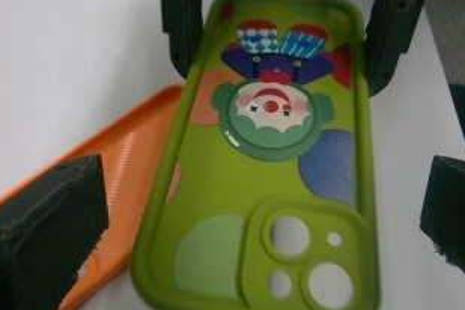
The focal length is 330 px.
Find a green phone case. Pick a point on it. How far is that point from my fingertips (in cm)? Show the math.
Where the fingertips would meet: pixel (262, 166), depth ≈ 11.4 cm
Green phone case: pixel (270, 167), depth ≈ 10.0 cm
Forward = object depth - fingertip depth = 10.0 - 11.4 = -1.4 cm
Right of the fingertips ≈ 0.1 cm
Down from the fingertips ≈ 0.0 cm
Total distance = √(forward² + right² + down²) = √((-1.4)² + 0.1² + 0.0²) = 1.4 cm
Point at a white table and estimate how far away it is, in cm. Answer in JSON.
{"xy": [27, 54], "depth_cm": 24.8}
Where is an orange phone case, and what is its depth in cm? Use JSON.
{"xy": [118, 182], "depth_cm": 19.7}
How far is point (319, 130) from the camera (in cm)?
10.7
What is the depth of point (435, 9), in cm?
106.6
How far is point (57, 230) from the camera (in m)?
0.075
